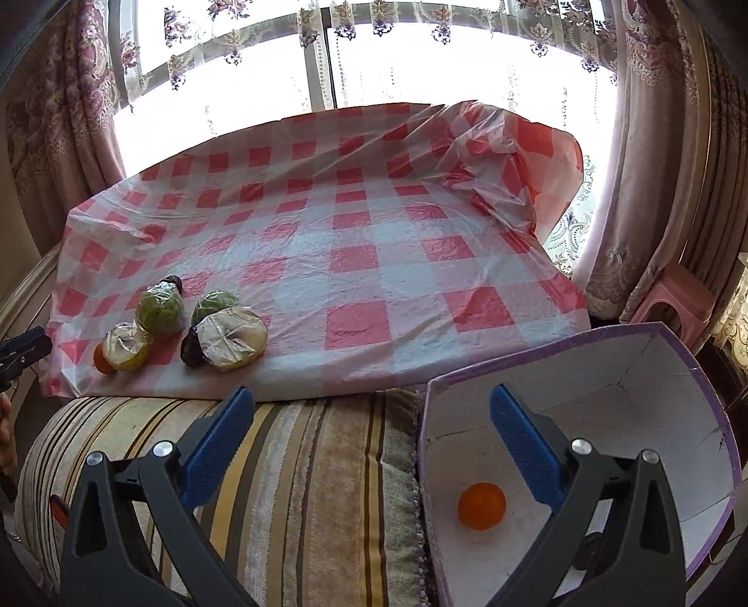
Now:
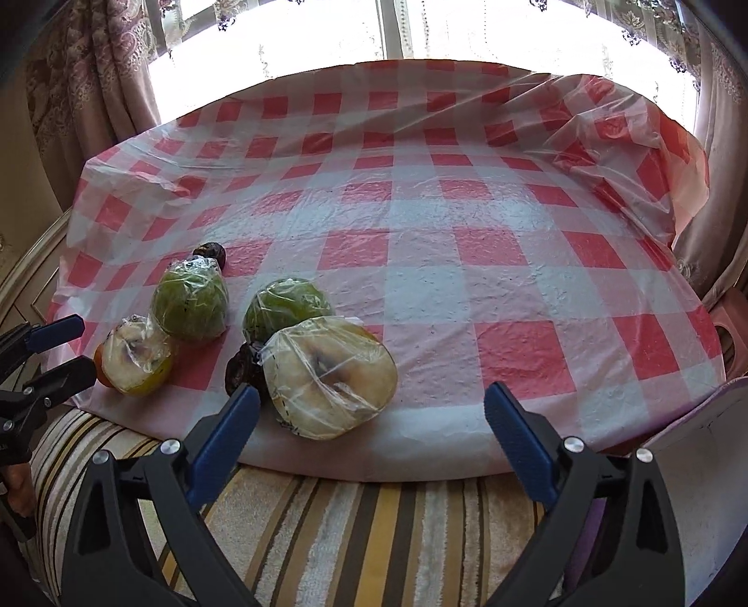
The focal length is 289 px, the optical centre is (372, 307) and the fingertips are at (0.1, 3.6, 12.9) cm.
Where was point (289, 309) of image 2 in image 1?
[215, 307]
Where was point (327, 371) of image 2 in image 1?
[230, 332]
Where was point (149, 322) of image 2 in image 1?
[134, 325]
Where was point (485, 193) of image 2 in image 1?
[366, 220]
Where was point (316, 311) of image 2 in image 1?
[229, 306]
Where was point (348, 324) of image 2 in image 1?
[244, 310]
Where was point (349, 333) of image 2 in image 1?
[244, 314]
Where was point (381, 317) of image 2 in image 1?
[271, 310]
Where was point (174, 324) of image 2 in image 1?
[150, 323]
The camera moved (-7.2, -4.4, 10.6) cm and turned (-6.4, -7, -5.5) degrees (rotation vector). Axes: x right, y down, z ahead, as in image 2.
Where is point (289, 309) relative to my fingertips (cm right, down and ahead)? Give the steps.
Match in image 1: (215, 307)
Lens distortion: too large to triangulate
Estimated depth: about 16.0 cm
Right of the camera = (x - centre x) * depth / focal length = (289 - 372) * 16.0 / 289 = -4.6 cm
Down from the camera = (y - centre y) * depth / focal length = (309 - 307) * 16.0 / 289 = 0.1 cm
Offset = (right, down, depth) - fingertips = (-4.6, 0.1, 16.0) - (0.1, 3.6, 12.9) = (-4.7, -3.5, 3.1) cm
Between the fingers? no
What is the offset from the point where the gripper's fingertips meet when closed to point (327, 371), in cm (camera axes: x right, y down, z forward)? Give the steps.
Match in image 1: (230, 332)
Lens distortion: small
With the camera's turn undone = (230, 332) rotated by (6.4, 7, 5.5) degrees = (272, 288)
Disparity in y = 288 - 371 = -83 px
Pixels from centre = 288 - 307 = -19 px
Depth = (focal length * move down - pixels from centre * move ahead) / disparity = (289 * (-4.4) - (-19) * 10.6) / (-83) = (-1271.6 - (-201.4)) / (-83) = -1070.2 / (-83) = 12.9 cm
Right of the camera = (x - centre x) * depth / focal length = (327 - 372) * 12.9 / 289 = -2.0 cm
Down from the camera = (y - centre y) * depth / focal length = (371 - 307) * 12.9 / 289 = 2.9 cm
Offset = (right, down, depth) - fingertips = (-2.0, 2.9, 12.9) - (0.1, 3.6, 12.9) = (-2.1, -0.7, 0.0) cm
Between the fingers? maybe
